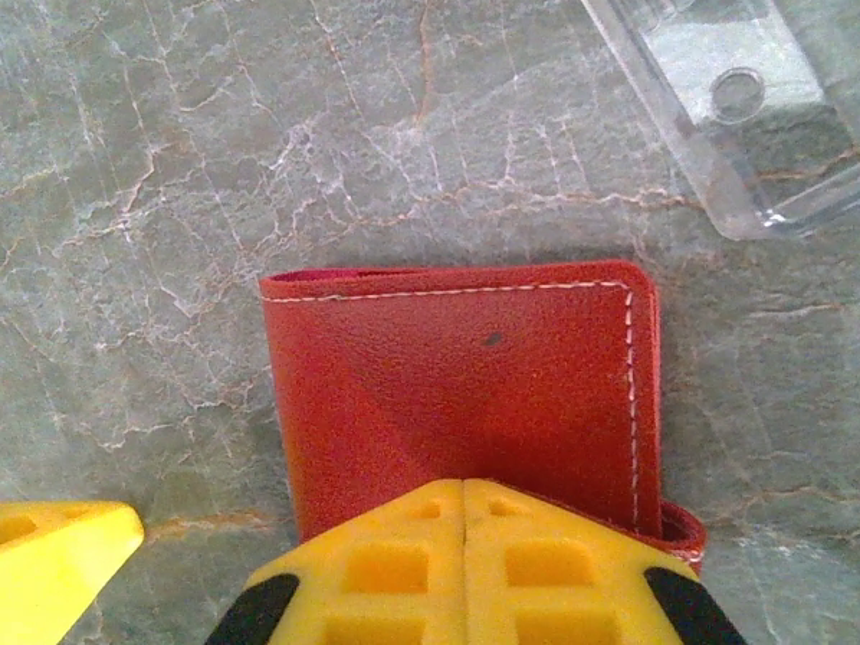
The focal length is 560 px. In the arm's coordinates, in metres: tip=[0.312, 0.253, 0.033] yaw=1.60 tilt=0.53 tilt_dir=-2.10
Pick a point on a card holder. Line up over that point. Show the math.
Card holder: at (460, 388)
Spot straight below the gripper: (511, 458)
Error right in the picture ≈ -0.003 m
Error up in the picture ≈ 0.019 m
Picture right, in the arm's axes = (cos(yaw), sin(yaw)) = (cos(1.60), sin(1.60)) = (-0.029, 1.000)
Picture up, in the arm's axes = (-sin(yaw), cos(yaw)) = (-1.000, -0.029)
Move = error right × picture right + error up × picture up = -0.003 × (-0.029, 1.000) + 0.019 × (-1.000, -0.029) = (-0.019, -0.004) m
Goal = tip + move = (0.312, 0.253) + (-0.019, -0.004) = (0.293, 0.249) m
Length of the move = √((-0.019)² + (-0.004)²) = 0.019 m
Lined up before moving (within 0.02 m)? 0.019 < 0.02, so yes
